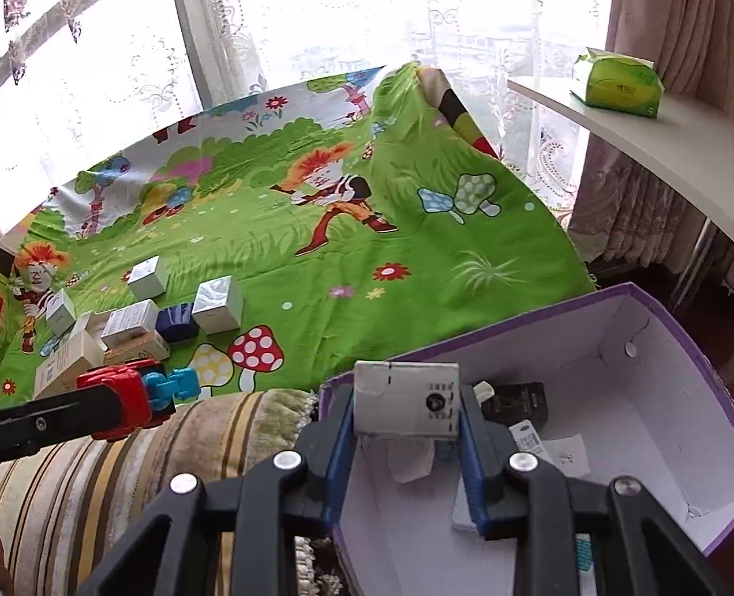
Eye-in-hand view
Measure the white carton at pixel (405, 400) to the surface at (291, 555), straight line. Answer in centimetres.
The distance is about 6 centimetres.

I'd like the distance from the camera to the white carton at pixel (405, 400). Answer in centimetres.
Somewhere near 11 centimetres.

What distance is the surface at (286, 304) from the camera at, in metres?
Estimated at 0.34 metres.

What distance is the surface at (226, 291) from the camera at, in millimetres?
322 millimetres from the camera.

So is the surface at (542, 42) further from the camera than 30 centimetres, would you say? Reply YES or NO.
YES

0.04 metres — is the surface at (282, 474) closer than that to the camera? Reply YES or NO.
NO

